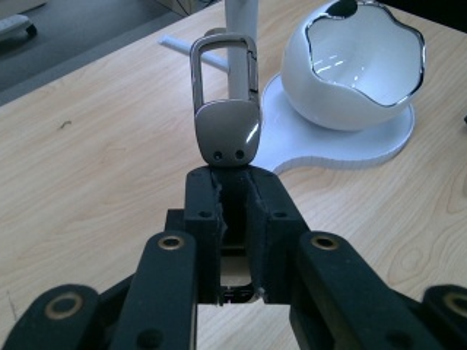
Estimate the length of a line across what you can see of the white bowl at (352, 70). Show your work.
Physical size ~ 13.4 cm
Opposite edges: (282, 66), (423, 66)
Size in the image = 423 - 282 = 141 px
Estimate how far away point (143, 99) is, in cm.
41.9
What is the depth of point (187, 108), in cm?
40.3
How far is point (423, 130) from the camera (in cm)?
35.0
